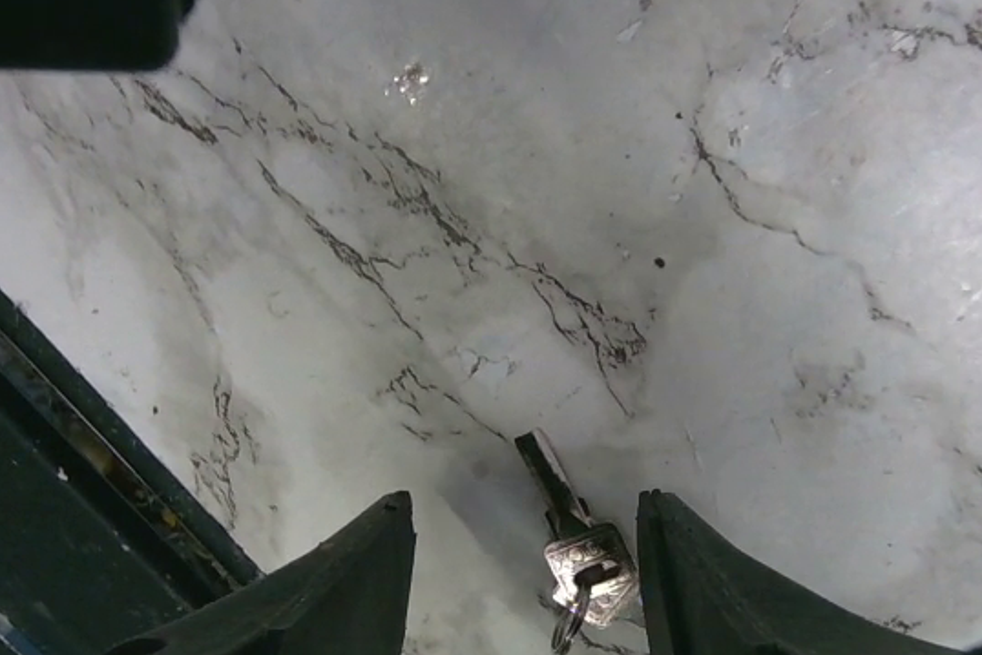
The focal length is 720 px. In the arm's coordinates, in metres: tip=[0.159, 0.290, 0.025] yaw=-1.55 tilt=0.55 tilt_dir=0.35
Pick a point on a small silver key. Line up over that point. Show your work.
Small silver key: pixel (579, 551)
Spot straight below the gripper: (540, 484)
Error right in the image ≈ 0.009 m
Error up in the image ≈ -0.015 m
Image right, in the arm's axes = (cos(yaw), sin(yaw)) = (cos(-1.55), sin(-1.55)) = (0.021, -1.000)
Image up, in the arm's axes = (-sin(yaw), cos(yaw)) = (1.000, 0.021)
Move = error right × image right + error up × image up = 0.009 × (0.021, -1.000) + (-0.015) × (1.000, 0.021) = (-0.015, -0.009) m
Goal = tip + move = (0.159, 0.290) + (-0.015, -0.009) = (0.144, 0.281) m
Distance to move = √((-0.015)² + (-0.009)²) = 0.017 m
Lined up before moving (within 0.02 m)? 0.017 < 0.02, so yes
